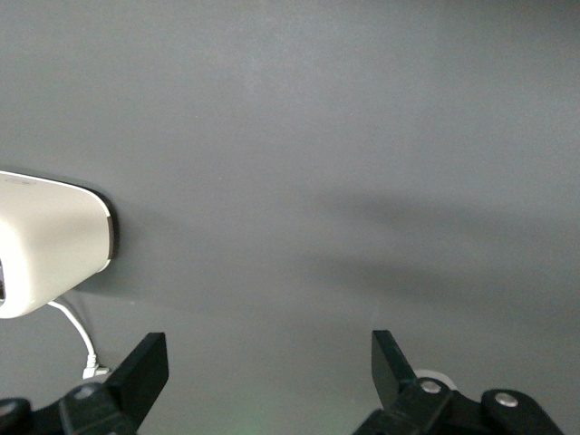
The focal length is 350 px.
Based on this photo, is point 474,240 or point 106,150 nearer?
point 474,240

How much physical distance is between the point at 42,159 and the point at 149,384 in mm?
520

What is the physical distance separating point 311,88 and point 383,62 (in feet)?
0.298

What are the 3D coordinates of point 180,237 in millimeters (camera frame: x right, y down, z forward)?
(-167, 25, 522)

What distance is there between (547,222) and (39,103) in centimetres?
70.3

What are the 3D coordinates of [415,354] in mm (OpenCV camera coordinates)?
(184, 200, 523)

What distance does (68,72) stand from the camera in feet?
1.552

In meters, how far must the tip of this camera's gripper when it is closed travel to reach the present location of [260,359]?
0.435

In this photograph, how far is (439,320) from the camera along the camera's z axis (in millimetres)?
501

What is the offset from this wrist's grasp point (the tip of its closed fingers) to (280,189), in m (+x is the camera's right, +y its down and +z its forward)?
(-0.006, -0.105, 0.315)

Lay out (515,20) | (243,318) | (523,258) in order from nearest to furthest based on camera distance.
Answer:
(515,20) → (523,258) → (243,318)

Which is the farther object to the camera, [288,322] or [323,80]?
[288,322]

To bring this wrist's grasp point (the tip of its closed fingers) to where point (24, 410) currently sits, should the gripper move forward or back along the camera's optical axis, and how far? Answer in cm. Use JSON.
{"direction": "back", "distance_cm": 6.5}

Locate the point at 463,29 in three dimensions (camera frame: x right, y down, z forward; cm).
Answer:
(19.3, -21.7, 39.3)

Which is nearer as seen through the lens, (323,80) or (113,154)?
(323,80)

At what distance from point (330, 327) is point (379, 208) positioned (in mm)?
197

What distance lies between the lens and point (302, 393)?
575 mm

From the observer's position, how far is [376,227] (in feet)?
1.559

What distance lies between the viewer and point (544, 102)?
0.403 metres

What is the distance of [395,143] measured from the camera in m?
0.440

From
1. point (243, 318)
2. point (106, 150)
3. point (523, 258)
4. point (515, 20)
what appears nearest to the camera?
point (515, 20)

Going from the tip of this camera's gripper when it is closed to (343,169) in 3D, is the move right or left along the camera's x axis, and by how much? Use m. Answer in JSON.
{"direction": "right", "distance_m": 0.076}

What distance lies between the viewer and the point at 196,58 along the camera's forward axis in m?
0.444

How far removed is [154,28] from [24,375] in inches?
26.06

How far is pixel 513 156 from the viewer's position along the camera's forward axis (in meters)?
0.424

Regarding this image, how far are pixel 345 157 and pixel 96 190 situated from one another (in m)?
0.368

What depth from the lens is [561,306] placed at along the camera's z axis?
18.49 inches
